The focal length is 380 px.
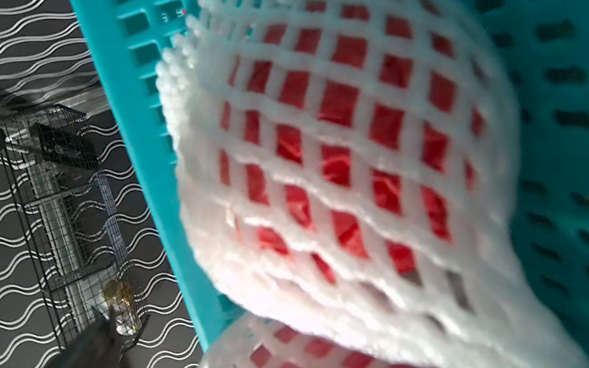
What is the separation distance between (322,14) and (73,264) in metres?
0.734

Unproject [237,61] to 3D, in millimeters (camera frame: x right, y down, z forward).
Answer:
(-13, -26, 83)

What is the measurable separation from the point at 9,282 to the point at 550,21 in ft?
2.741

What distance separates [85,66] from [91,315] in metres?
0.392

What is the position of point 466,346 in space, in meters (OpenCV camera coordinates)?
(0.030, 0.025, 0.071)

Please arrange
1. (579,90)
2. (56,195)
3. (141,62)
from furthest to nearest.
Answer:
(56,195) > (141,62) > (579,90)

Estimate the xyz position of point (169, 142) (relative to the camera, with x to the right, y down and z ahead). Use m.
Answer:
(-0.048, -0.015, 0.144)

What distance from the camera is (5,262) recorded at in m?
0.680

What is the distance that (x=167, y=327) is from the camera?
0.736 metres

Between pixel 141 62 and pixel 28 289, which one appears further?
pixel 28 289

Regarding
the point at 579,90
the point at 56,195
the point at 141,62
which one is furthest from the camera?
the point at 56,195

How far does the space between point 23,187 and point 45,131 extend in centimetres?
16.9

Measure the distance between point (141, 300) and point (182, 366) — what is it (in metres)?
0.134

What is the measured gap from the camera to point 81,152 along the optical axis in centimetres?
61.8

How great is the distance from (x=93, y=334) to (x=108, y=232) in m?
0.684

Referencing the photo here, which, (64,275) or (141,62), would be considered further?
(64,275)

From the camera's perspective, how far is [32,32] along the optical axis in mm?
417

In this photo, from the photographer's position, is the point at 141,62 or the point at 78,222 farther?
the point at 78,222

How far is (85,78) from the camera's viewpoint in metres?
0.616

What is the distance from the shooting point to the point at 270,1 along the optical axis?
0.281 ft

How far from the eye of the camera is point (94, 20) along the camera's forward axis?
0.130 metres

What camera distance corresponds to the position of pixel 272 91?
0.077 metres

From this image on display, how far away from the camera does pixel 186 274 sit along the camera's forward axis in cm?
15.5
